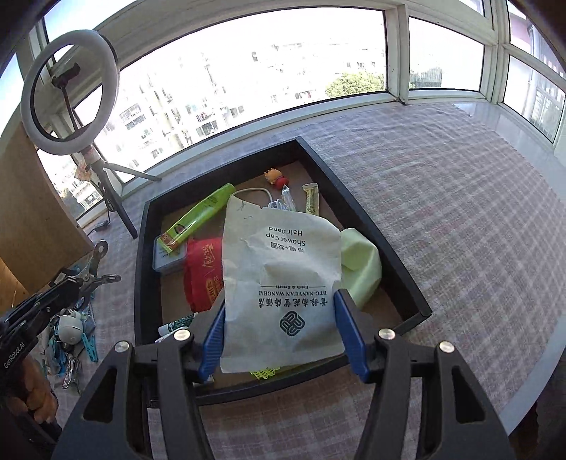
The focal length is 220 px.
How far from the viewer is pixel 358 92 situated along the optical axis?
0.518 metres

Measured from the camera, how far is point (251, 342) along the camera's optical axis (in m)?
0.095

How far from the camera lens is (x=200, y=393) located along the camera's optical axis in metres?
0.191

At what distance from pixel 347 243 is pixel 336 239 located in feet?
0.346

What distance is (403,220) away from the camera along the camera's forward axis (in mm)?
281

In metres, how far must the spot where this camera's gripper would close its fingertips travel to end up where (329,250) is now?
0.039

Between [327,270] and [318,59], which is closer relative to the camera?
[327,270]

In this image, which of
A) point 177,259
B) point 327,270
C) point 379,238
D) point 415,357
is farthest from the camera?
point 177,259

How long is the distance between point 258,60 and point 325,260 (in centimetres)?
50.5

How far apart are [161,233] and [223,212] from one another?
5.24 inches

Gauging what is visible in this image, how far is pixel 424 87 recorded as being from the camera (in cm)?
53.0

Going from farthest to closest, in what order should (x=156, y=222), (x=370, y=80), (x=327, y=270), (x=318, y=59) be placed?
(x=370, y=80) > (x=318, y=59) > (x=156, y=222) > (x=327, y=270)

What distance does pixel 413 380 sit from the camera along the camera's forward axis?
0.165 m

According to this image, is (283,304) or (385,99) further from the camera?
(385,99)

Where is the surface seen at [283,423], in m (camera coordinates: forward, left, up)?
(0.167, 0.000, -0.199)

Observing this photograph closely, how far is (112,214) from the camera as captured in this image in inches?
18.05

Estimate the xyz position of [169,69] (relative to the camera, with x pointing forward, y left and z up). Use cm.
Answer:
(32.9, 25.6, 37.2)

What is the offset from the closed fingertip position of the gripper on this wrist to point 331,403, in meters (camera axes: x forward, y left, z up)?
(0.044, -0.048, -0.138)

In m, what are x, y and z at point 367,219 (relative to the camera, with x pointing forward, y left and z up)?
(0.238, -0.096, 0.019)

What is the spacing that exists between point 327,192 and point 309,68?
38.1 cm

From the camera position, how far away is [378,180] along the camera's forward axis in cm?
33.6

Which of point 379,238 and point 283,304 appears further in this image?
point 379,238

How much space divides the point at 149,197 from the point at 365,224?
1.568ft

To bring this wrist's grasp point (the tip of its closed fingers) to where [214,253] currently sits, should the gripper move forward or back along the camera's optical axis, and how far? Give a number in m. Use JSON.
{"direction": "forward", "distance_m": 0.123}

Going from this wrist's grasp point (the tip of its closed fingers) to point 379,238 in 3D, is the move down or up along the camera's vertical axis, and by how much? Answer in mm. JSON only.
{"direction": "up", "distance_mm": 33}

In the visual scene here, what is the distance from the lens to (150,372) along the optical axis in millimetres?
57

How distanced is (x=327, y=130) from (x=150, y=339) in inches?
20.54
